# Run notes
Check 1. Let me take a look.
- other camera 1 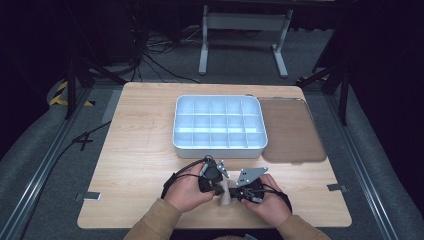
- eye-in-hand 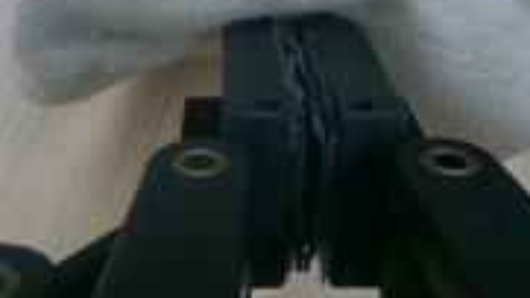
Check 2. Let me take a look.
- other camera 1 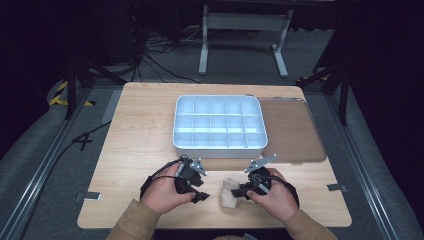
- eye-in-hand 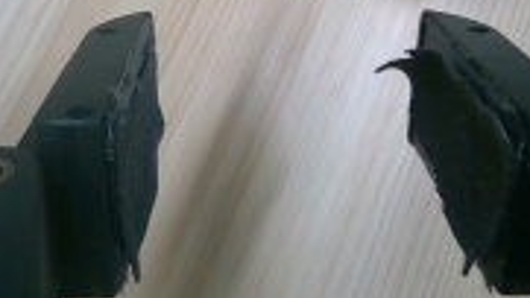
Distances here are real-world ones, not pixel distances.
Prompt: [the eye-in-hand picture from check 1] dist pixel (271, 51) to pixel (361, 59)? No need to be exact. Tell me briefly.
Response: Somewhere around 12 millimeters.

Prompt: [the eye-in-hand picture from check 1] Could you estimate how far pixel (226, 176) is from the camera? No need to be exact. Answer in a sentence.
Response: The camera is 71 millimeters from pixel (226, 176).

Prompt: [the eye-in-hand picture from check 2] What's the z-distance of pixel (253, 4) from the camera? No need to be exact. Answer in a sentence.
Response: It's about 148 millimeters away.

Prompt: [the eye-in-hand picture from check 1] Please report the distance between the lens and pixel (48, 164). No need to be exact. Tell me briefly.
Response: 127 millimeters or so.

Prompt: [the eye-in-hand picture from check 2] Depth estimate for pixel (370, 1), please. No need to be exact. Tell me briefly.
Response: Around 155 millimeters.

